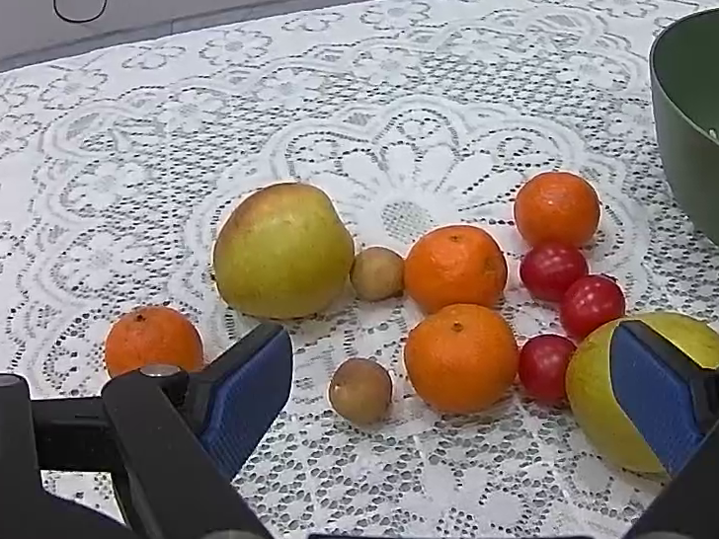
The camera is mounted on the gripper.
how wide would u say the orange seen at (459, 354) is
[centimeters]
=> 4.6 centimeters or so.
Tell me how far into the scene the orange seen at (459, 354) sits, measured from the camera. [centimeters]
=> Around 28.5 centimeters.
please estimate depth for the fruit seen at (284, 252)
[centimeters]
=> That's 31.6 centimeters.
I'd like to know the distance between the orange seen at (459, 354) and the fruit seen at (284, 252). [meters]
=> Roughly 0.090 meters.
